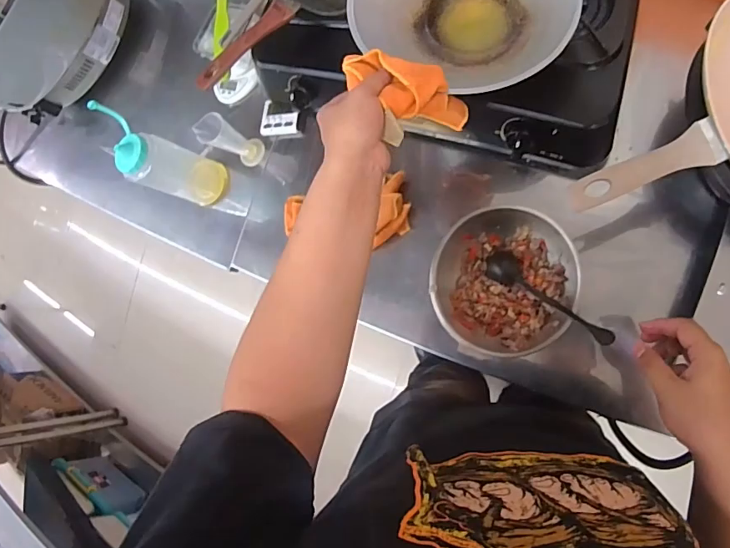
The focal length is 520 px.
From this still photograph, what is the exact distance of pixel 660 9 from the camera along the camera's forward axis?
68.4 centimetres

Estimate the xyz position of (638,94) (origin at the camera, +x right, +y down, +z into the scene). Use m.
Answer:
(0.429, -0.283, 0.698)

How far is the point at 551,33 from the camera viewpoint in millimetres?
542

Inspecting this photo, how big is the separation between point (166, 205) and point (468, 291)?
61.7 cm

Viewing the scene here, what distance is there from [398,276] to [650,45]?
1.878ft

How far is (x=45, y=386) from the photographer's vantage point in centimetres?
198.6

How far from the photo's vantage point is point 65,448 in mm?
1802

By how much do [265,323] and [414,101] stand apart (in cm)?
25.8

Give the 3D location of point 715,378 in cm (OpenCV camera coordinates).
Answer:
(30.1, 9.7, 36.7)

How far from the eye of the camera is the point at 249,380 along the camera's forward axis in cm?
42.6

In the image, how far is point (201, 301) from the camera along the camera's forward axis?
189.2 centimetres

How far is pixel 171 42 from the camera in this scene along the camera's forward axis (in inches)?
42.99

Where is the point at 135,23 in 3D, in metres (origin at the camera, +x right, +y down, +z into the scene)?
(-0.583, -0.599, 1.074)

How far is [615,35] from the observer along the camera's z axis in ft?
1.888

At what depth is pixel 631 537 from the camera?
280mm

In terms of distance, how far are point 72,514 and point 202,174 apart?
136.0 cm
